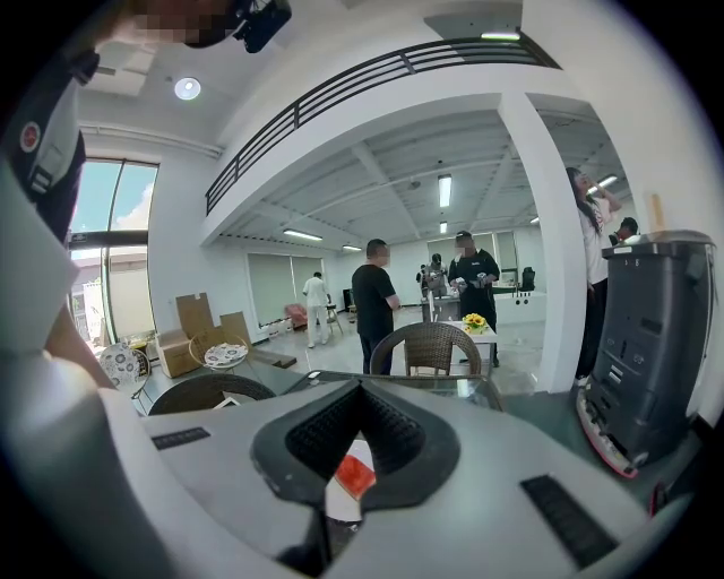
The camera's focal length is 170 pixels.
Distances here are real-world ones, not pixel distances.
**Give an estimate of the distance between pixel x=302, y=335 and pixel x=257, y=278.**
My estimate is 1873 millimeters.

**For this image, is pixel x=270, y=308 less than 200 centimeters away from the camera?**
No

